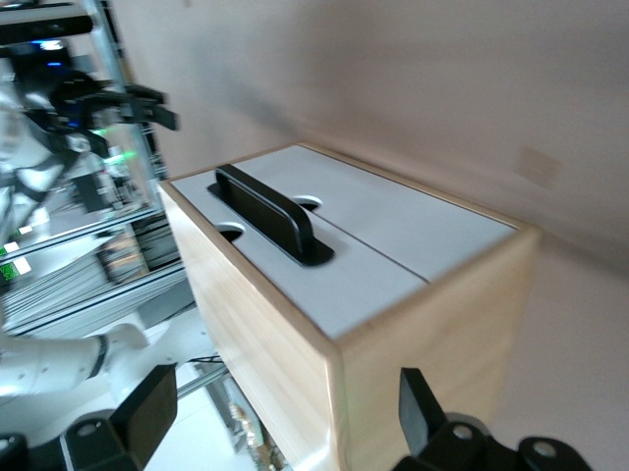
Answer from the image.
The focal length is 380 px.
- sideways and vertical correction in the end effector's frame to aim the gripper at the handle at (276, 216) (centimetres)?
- Left 2.1cm, then up 5.9cm.
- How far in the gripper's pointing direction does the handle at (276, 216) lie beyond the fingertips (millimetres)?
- Roughly 157mm.
